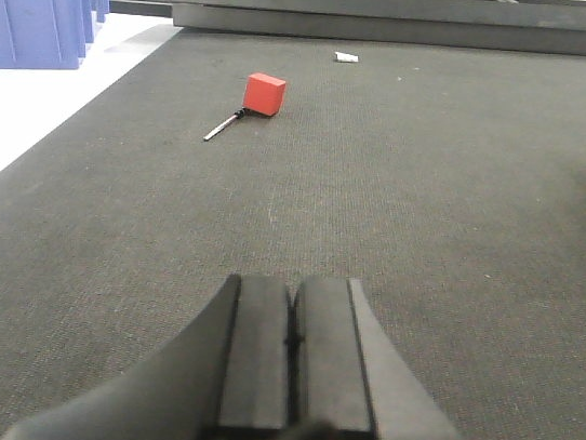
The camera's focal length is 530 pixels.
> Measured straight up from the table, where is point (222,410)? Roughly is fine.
Around 0.14 m
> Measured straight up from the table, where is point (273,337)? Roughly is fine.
Around 0.14 m
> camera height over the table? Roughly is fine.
Around 0.20 m
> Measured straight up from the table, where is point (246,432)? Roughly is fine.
Around 0.14 m
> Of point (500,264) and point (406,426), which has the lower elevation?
Point (500,264)
